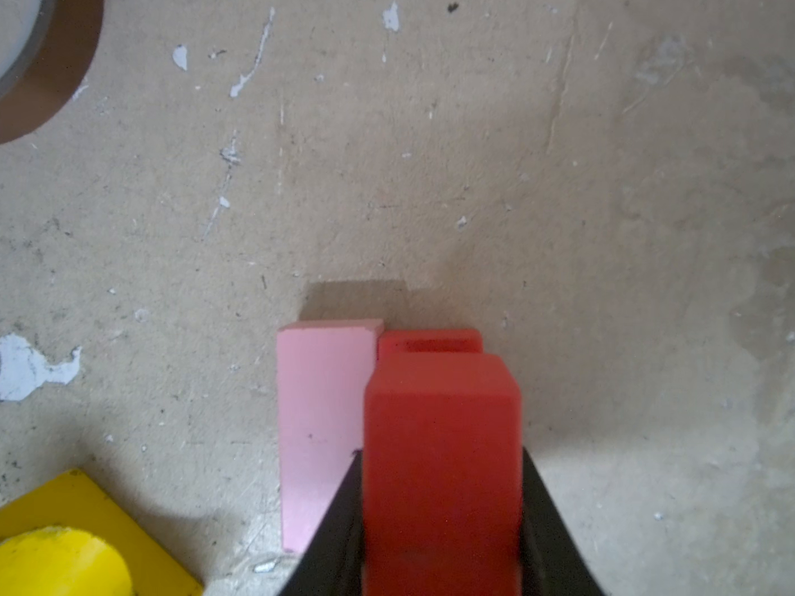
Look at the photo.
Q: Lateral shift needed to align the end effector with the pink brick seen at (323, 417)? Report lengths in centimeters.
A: left: 3.0 cm
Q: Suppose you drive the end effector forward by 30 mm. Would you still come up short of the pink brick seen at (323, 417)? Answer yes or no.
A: no
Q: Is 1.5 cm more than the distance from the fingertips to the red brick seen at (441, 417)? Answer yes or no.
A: no
